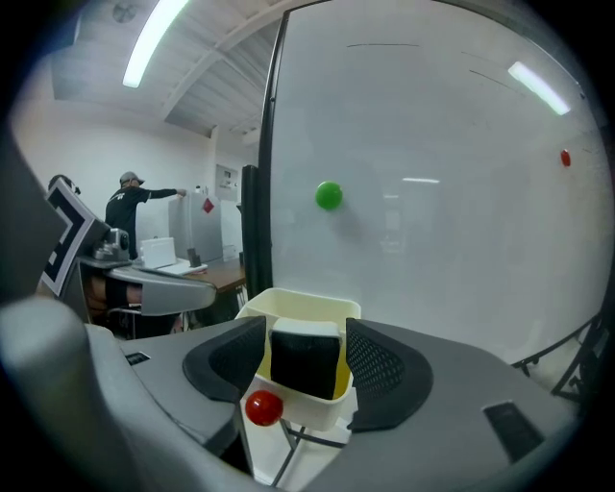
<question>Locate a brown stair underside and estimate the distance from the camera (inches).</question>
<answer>not in view</answer>
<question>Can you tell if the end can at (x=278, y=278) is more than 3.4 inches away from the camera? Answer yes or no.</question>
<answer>no end can visible</answer>
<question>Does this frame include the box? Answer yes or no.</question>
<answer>yes</answer>
